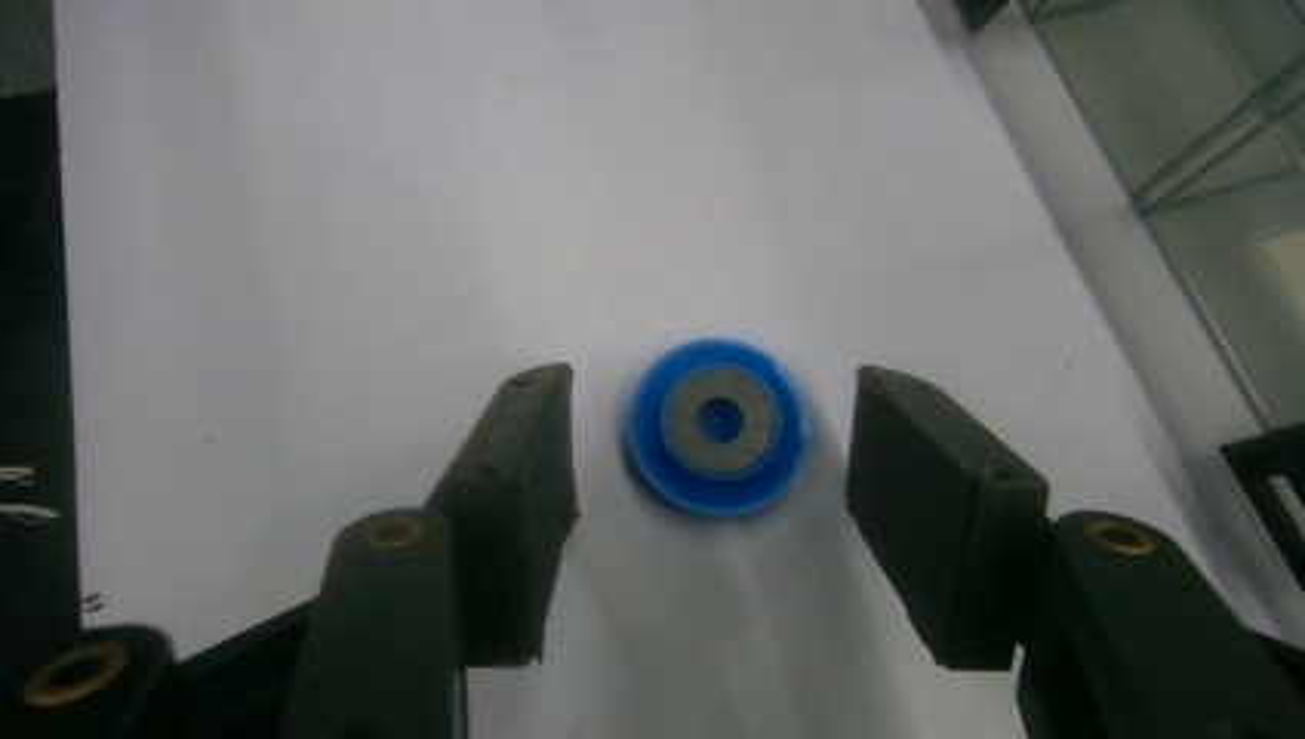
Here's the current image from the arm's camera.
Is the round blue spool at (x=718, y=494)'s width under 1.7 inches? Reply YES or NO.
YES
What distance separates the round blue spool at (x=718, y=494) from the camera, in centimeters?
10.9 centimeters
